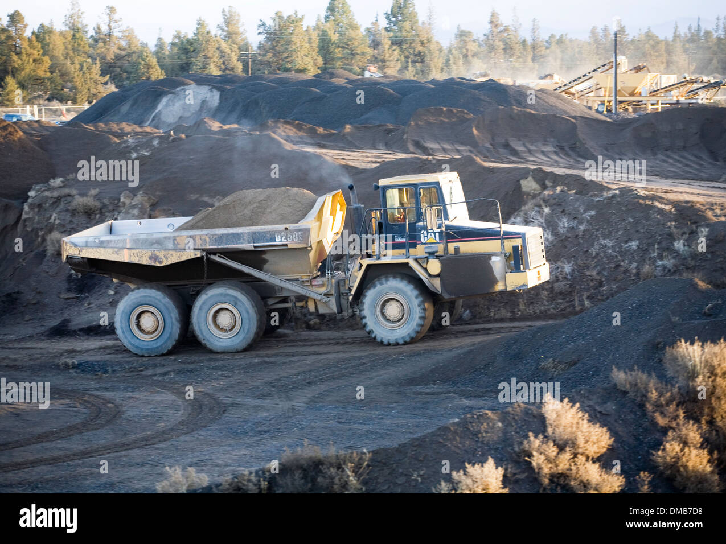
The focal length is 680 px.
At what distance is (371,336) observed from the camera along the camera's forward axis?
509 inches

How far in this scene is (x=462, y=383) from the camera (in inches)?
406

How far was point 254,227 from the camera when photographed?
12.8 meters

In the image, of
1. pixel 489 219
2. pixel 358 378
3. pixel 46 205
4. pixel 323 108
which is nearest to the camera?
pixel 358 378

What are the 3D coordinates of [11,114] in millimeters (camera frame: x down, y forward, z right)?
(-11678, 50455, -26100)

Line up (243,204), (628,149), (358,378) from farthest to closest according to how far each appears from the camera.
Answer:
(628,149) > (243,204) > (358,378)

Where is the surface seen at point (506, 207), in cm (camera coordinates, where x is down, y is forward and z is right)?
(-177, 1879, 396)

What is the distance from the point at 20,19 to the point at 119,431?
6815 centimetres

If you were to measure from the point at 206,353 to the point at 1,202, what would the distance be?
1385cm

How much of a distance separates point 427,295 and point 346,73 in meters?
49.8

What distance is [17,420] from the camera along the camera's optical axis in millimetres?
9736

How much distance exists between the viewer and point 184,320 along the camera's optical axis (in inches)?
536

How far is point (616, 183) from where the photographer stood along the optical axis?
22.2 m

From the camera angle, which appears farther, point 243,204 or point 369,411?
point 243,204

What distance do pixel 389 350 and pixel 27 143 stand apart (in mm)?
21081

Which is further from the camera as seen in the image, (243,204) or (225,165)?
(225,165)

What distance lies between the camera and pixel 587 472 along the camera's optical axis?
21.7 ft

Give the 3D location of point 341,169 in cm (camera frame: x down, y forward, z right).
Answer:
(-364, 2412, -75)

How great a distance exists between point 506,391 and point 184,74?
205ft

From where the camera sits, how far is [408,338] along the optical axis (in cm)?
1274

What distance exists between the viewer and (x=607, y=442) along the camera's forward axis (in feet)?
23.5

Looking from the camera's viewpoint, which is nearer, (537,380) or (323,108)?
(537,380)
